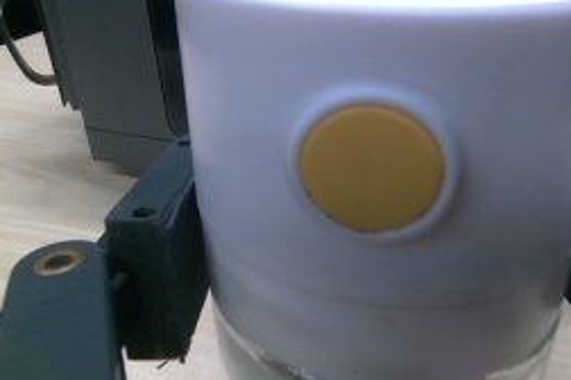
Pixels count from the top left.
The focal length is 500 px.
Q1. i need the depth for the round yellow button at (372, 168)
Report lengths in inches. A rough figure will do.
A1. 2 in

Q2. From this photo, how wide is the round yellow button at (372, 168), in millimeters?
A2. 16 mm

